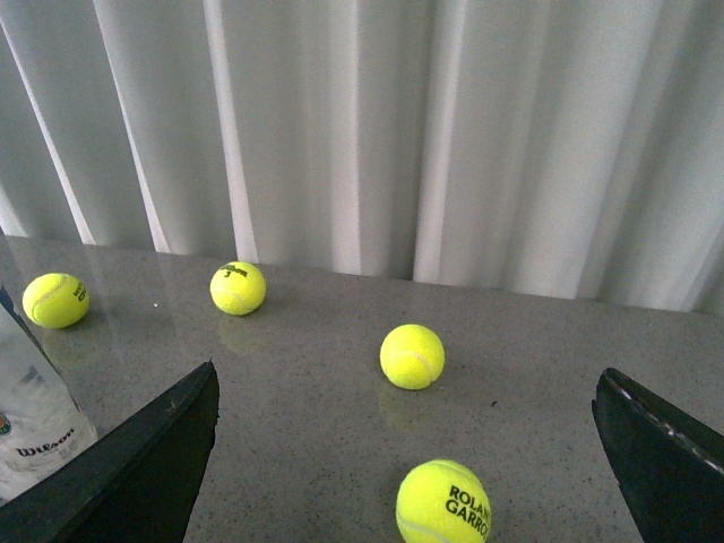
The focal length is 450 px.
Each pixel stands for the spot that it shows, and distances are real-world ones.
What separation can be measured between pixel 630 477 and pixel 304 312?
525mm

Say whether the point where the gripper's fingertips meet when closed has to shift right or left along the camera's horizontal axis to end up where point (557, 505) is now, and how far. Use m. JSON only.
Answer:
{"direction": "right", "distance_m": 0.153}

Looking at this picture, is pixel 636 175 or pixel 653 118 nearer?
pixel 653 118

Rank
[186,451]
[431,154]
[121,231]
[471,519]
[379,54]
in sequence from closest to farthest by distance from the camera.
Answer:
[186,451] < [471,519] < [379,54] < [431,154] < [121,231]

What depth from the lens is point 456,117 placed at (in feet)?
1.751

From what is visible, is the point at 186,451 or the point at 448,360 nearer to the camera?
the point at 186,451

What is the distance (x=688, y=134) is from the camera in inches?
20.98

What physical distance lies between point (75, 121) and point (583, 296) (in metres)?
0.777

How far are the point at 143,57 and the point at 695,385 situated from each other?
29.91 inches

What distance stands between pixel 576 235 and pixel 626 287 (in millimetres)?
137

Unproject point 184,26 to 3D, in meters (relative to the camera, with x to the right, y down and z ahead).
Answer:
(-0.221, -0.313, 0.557)

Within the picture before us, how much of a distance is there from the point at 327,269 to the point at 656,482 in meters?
0.647

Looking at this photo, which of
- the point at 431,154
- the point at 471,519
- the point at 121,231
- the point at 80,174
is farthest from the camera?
the point at 121,231

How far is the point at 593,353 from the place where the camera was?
21.15 inches

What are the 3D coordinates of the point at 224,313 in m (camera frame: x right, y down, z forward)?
(-0.180, 0.048, 0.588)

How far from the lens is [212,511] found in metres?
0.358

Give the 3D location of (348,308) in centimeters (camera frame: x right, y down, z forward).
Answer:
(-1.8, 4.2, 60.9)

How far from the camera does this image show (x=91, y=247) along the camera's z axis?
732 mm

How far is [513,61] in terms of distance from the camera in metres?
0.514

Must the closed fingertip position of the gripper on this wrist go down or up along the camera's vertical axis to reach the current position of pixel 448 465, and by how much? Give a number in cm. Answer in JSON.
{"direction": "down", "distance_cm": 11.3}

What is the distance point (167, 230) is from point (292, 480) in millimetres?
466

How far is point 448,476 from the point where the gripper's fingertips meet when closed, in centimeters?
24.2

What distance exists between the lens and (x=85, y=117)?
0.631 meters

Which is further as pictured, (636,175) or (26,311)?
(636,175)

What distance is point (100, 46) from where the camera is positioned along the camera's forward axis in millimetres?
566

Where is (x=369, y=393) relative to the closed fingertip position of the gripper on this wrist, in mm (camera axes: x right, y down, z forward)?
(-1, 100, 374)

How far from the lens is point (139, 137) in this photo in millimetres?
607
